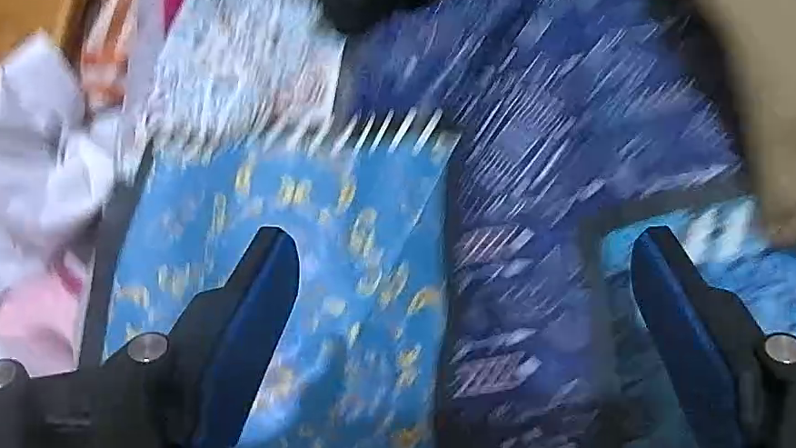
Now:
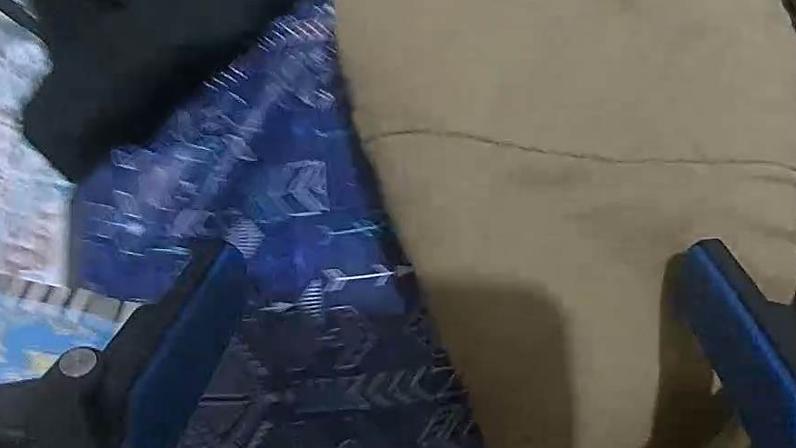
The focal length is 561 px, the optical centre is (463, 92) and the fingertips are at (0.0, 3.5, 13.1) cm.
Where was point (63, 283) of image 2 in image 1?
[331, 117]
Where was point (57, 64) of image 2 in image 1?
out of view
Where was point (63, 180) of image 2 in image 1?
[334, 40]
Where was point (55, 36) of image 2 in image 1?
out of view
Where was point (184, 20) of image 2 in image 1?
out of view
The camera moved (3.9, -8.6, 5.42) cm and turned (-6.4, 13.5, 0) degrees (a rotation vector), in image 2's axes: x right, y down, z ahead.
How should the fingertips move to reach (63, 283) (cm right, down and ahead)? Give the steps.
In image 1: (331, 117)
Lens distortion: too large to triangulate
Depth ≈ 15.9 cm
Right of the camera ≈ -14.8 cm
Down from the camera ≈ 7.1 cm
Offset = (right, down, depth) - fingertips = (-14.8, 7.1, 15.9) - (0.0, 3.5, 13.1) = (-14.8, 3.6, 2.8) cm
Between the fingers? no
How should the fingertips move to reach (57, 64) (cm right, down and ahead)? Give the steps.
In image 1: out of view, so can't triangulate
Depth ≈ 18.0 cm
Right of the camera ≈ -16.2 cm
Down from the camera ≈ -1.1 cm
Offset = (right, down, depth) - fingertips = (-16.2, -1.1, 18.0) - (0.0, 3.5, 13.1) = (-16.2, -4.6, 4.9) cm
Between the fingers? no
